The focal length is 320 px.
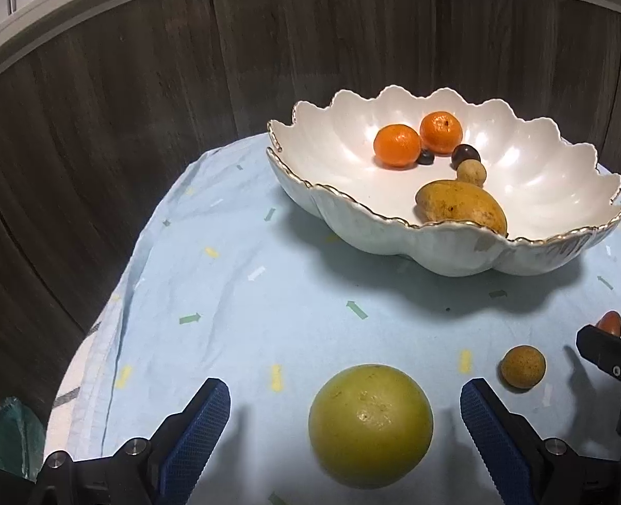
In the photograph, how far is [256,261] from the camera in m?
0.217

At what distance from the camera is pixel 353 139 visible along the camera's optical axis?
30.6cm

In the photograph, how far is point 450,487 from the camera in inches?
3.71

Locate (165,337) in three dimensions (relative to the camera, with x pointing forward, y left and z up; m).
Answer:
(0.175, 0.090, -0.049)

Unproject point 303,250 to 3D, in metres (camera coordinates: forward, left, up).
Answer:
(0.221, 0.005, 0.002)

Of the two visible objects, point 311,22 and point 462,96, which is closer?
point 311,22

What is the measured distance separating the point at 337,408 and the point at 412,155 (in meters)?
0.245

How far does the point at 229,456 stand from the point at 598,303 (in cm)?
24.4

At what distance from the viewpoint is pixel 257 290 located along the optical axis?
7.73 inches

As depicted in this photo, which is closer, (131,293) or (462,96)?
(131,293)

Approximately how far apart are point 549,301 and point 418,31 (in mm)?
599

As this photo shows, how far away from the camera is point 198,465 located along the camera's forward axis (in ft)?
0.250

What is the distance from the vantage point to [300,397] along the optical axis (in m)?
0.138

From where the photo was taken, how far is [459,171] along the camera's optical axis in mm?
249

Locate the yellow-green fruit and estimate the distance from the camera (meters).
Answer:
(371, 426), 0.088 meters

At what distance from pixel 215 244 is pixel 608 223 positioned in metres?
0.266

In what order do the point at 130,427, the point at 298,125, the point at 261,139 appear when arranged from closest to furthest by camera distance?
1. the point at 130,427
2. the point at 298,125
3. the point at 261,139

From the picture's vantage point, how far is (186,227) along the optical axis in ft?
0.846
